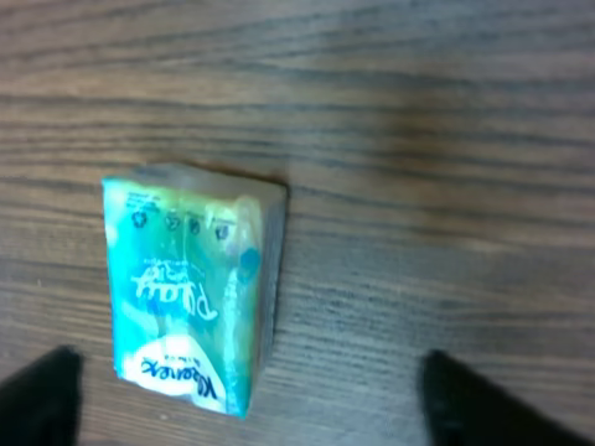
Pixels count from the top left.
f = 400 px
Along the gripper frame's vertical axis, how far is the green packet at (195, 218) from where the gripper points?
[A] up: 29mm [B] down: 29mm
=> A
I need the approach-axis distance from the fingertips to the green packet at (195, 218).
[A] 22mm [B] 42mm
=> A
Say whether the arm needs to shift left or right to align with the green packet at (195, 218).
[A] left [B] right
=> A
